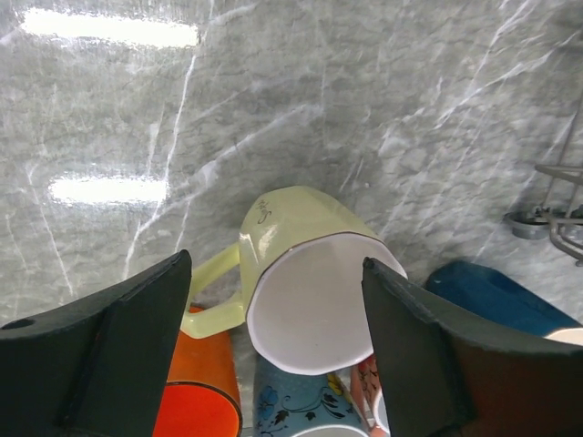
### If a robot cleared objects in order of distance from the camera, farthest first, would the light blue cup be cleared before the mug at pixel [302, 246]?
yes

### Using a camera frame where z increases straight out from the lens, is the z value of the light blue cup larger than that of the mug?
yes

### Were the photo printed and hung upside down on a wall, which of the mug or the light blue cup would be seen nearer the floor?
the mug

